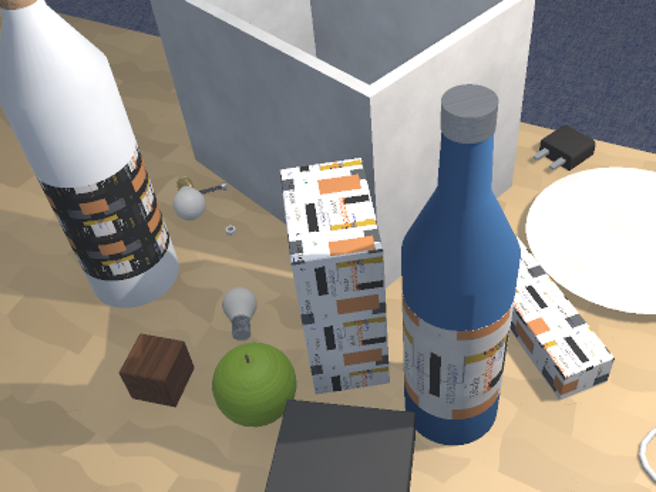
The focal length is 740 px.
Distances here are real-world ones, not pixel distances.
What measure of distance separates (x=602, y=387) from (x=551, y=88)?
182.0 centimetres

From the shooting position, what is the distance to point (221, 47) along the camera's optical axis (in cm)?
66.7

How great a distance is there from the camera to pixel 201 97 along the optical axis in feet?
2.481

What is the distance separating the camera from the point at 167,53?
0.759 metres

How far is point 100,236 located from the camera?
2.109 ft

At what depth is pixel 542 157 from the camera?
0.797 meters

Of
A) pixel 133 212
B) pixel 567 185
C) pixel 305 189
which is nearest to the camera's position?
pixel 305 189

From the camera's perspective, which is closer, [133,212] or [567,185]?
[133,212]

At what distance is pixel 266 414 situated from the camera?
57.5cm

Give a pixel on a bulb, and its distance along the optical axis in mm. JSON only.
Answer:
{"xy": [188, 201], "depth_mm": 767}

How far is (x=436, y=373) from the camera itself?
0.515 meters

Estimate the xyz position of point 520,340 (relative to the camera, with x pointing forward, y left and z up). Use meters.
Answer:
(0.639, -0.167, -0.082)

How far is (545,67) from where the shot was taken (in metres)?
2.343

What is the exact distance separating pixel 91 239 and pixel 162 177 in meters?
0.215

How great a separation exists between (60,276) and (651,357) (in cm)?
56.5

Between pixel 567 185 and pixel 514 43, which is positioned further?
pixel 567 185

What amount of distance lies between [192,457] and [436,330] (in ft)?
0.798

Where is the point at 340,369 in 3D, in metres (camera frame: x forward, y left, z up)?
(0.602, -0.011, -0.101)

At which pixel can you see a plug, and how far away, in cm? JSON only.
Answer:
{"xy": [565, 148], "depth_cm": 78.5}
